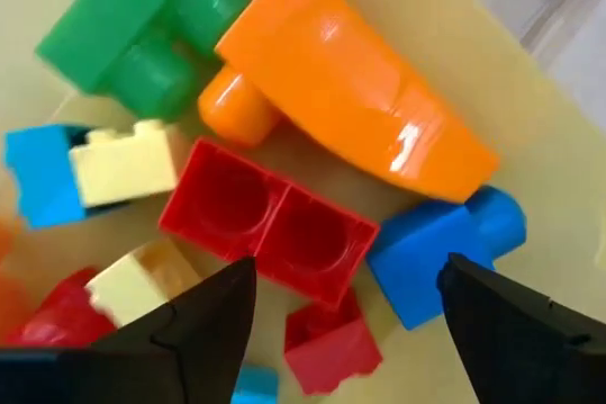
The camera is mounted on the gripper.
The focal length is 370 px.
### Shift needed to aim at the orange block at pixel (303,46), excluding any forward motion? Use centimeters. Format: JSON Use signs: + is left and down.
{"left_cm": 1.4, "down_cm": -6.3}

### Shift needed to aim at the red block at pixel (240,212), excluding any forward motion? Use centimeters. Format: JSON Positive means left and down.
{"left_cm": 3.7, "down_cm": -0.8}

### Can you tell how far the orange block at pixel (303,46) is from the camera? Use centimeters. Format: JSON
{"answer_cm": 11.5}

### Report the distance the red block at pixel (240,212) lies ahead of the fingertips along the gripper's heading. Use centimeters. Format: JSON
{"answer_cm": 2.8}

